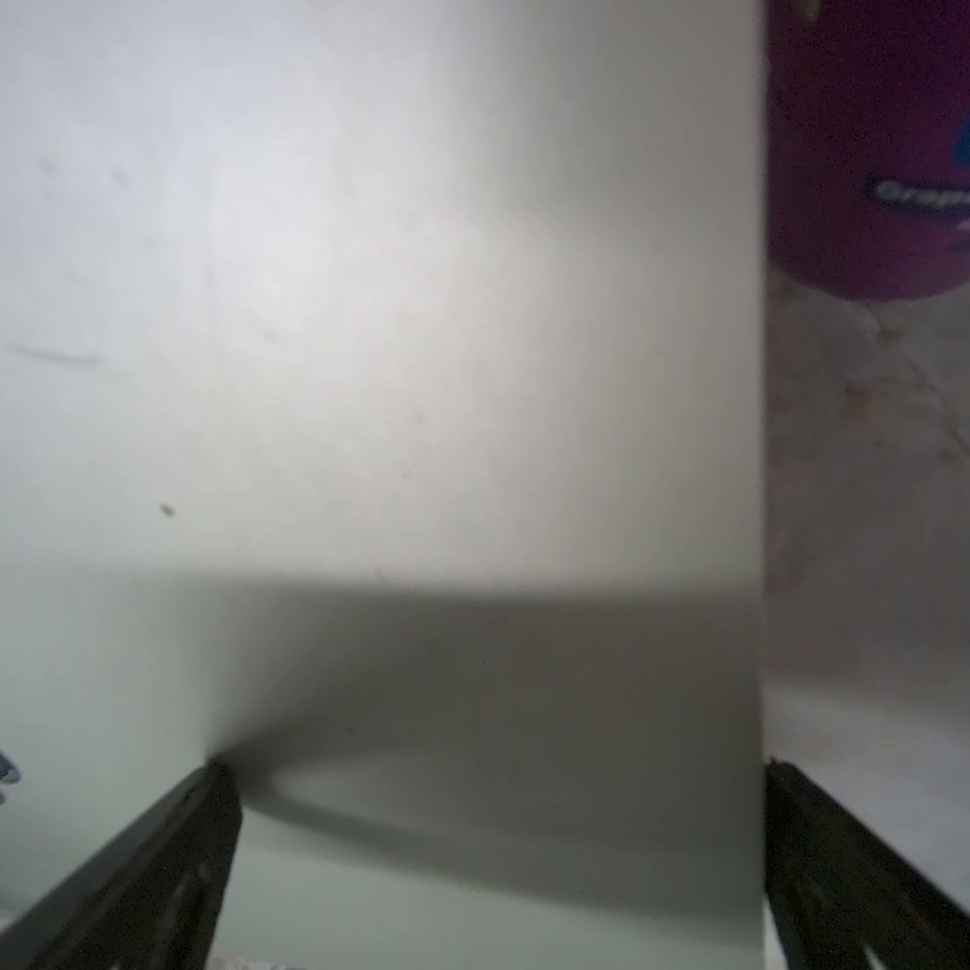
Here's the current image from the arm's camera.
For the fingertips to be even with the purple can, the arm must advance 0.014 metres.
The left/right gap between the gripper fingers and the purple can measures 0.054 metres to the right.
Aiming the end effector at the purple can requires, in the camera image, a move up.
